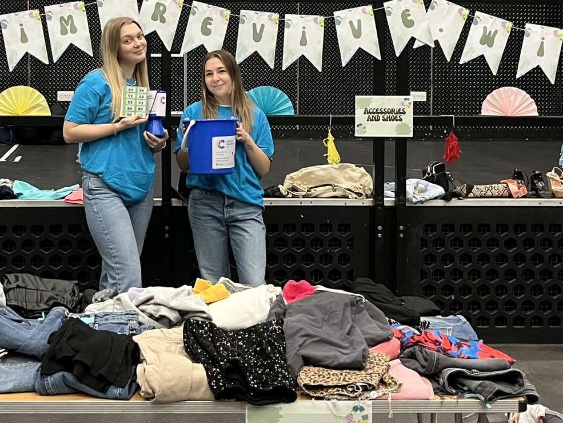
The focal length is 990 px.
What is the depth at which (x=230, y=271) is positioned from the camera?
5.14 m

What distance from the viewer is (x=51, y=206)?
17.7 ft

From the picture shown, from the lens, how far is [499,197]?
5.71m

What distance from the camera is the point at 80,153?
4572 mm

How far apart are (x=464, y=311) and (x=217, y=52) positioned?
218 cm

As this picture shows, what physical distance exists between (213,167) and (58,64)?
885cm

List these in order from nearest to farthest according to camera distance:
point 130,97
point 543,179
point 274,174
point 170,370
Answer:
point 170,370 < point 130,97 < point 543,179 < point 274,174

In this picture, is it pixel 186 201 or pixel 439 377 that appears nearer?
pixel 439 377

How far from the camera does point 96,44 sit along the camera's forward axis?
12.8m

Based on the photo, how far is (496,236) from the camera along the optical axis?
5.69 meters

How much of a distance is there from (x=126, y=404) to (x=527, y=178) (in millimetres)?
4014

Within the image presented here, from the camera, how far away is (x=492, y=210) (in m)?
5.67

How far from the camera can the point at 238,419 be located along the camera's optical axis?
4.49m

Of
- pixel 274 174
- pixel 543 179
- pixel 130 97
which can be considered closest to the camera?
pixel 130 97

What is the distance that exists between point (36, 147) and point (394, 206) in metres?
6.75

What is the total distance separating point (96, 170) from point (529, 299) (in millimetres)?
2670

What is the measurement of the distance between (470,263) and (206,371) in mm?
3170

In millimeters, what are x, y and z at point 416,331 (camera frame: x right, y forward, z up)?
(444, 3291, -396)

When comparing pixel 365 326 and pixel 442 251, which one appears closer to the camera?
pixel 365 326

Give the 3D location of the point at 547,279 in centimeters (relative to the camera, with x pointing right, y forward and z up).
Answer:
(152, 576, -39)

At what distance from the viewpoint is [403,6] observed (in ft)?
18.0

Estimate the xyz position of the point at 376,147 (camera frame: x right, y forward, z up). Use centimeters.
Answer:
(52, 552, 35)
